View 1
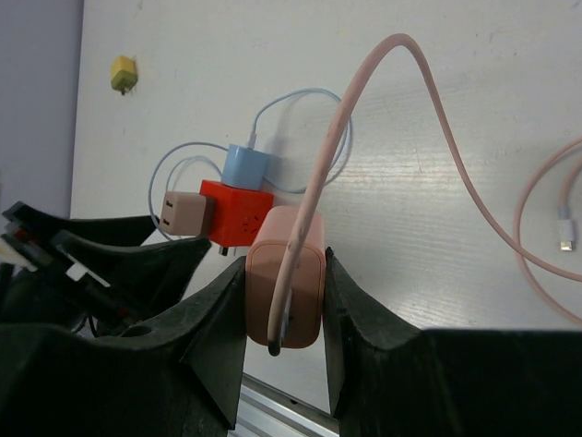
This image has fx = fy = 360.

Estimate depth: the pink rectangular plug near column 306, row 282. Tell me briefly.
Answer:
Close to 12.6 cm.
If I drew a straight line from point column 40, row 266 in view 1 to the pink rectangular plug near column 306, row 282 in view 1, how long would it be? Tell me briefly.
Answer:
Roughly 20.5 cm.
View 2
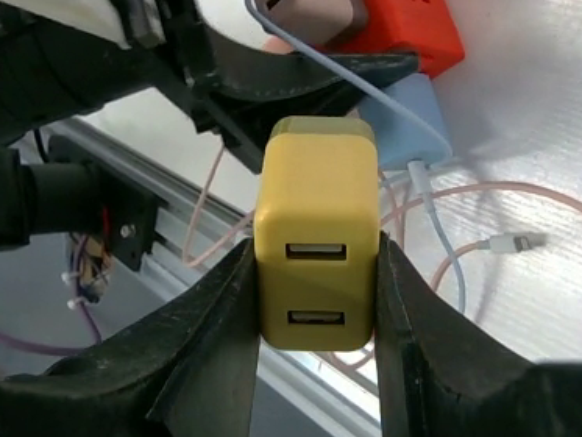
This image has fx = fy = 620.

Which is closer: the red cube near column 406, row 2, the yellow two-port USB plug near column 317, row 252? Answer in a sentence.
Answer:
The yellow two-port USB plug is nearer.
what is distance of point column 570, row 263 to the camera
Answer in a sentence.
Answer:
It's about 27.0 cm away.
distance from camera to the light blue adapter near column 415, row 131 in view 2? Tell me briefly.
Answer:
Depth: 27.4 cm.
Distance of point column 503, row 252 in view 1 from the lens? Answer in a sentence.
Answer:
It's about 25.6 cm away.
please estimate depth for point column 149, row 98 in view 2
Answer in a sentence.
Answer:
It's 51.8 cm away.
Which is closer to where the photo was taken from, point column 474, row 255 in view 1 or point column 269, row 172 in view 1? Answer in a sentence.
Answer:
Point column 474, row 255 in view 1 is nearer.
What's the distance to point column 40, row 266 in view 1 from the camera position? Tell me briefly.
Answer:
Estimated at 24.0 cm.
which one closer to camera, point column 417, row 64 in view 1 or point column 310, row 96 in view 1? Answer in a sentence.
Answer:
Point column 417, row 64 in view 1 sits closer.
